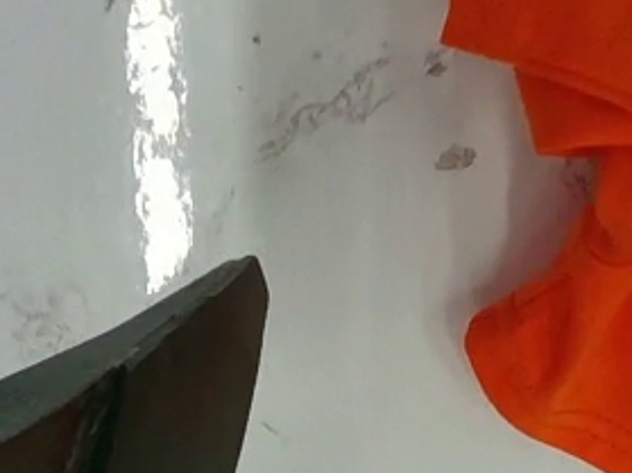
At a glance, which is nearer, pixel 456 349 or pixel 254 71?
pixel 254 71

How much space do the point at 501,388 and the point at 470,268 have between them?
1.30 inches

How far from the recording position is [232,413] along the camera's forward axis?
0.449 feet

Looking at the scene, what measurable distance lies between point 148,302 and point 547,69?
120mm

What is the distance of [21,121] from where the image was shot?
0.753ft

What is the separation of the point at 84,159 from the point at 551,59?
0.386 ft

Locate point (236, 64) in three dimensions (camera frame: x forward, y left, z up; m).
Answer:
(0.225, 0.019, 0.043)

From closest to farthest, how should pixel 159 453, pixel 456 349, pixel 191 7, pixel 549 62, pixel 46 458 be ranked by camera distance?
pixel 46 458 < pixel 159 453 < pixel 549 62 < pixel 191 7 < pixel 456 349

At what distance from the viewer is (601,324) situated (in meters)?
0.21

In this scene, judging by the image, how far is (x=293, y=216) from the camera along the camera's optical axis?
236 millimetres

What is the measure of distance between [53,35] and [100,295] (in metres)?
0.07

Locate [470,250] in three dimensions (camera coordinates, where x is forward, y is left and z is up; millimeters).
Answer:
(238, -42, -4)

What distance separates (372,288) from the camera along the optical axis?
241 millimetres

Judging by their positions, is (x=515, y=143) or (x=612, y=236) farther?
(x=515, y=143)

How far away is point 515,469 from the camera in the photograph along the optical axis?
257mm

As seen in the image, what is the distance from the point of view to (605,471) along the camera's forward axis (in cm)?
24.6

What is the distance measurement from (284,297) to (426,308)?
38 mm

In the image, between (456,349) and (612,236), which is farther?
(456,349)

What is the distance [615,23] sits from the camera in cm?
18.7

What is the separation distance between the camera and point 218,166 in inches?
9.14

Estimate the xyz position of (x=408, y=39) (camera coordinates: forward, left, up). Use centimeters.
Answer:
(22.2, -2.3, 5.0)

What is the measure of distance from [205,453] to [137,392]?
25mm

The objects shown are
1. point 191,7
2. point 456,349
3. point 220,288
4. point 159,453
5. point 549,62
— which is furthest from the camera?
point 456,349
